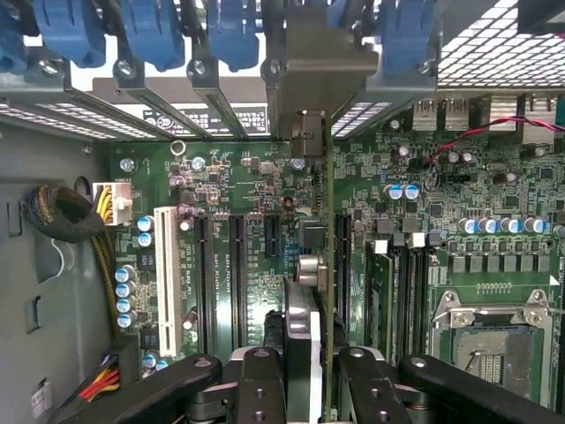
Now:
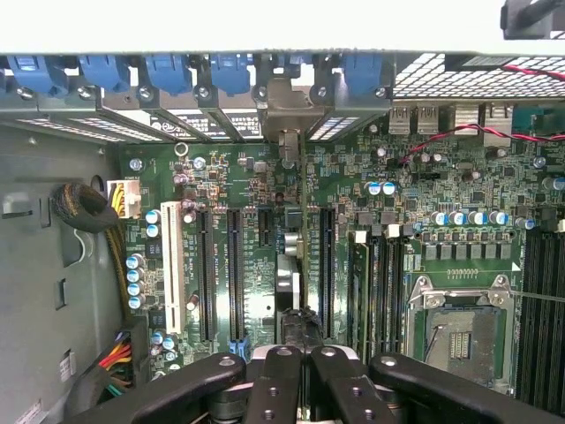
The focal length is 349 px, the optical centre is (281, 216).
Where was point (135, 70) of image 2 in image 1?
[113, 39]
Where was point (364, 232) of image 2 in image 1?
[385, 242]
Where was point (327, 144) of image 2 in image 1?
[341, 142]
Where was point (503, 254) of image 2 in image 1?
[541, 267]
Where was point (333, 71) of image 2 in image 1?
[363, 41]
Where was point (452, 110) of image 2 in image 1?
[485, 103]
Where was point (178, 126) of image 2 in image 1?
[173, 119]
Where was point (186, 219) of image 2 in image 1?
[183, 226]
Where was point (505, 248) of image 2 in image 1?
[542, 260]
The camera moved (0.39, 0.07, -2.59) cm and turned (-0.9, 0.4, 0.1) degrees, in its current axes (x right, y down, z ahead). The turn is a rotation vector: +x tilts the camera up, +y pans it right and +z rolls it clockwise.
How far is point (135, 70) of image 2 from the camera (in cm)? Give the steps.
Same point in image 1: (113, 39)
Lens distortion: small
Without the rotation = (113, 39) rotated by (0.9, -0.4, -0.1) degrees = (108, 32)
Disparity in y = 32 - 70 = -38 px
Pixels from centre = 32 - 216 = -184 px
Depth = (focal length * move down - pixels from centre * move ahead) / disparity = (349 * 0.07 - (-184) * (-2.59)) / (-38) = (24.43 - 476.56) / (-38) = -452.13 / (-38) = 11.9 cm
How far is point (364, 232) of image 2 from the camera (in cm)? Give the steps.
Same point in image 1: (385, 242)
Lens distortion: small
Without the rotation = (385, 242) rotated by (0.9, -0.4, -0.1) degrees = (382, 236)
Disparity in x = 382 - 364 = 18 px
Pixels from centre = 382 - 281 = 101 px
Depth = (focal length * move right - pixels from centre * move ahead) / disparity = (349 * 0.39 - 101 * (-2.59)) / 18 = (136.11 - (-261.59)) / 18 = 397.7 / 18 = 22.1 cm
